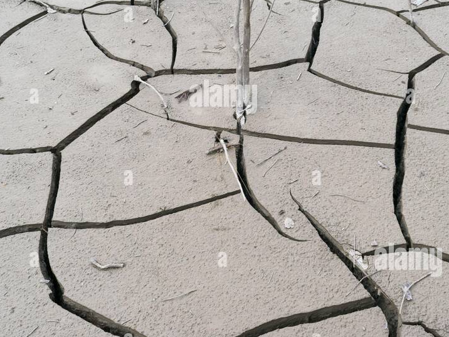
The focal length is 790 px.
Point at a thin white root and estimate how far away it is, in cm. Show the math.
Position in the image: (232, 168)
Edges: (220, 138), (247, 203)
Size in pixels = √((247 - 220)² + (203 - 138)²) = 70 px
Real size ≈ 15.0 cm
Distance = focal length × real size / size in pixels = 790 × 15.0 / 70 = 169.3 cm
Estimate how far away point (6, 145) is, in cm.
173.7
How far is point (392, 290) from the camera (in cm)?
141.2
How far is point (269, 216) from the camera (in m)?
1.55
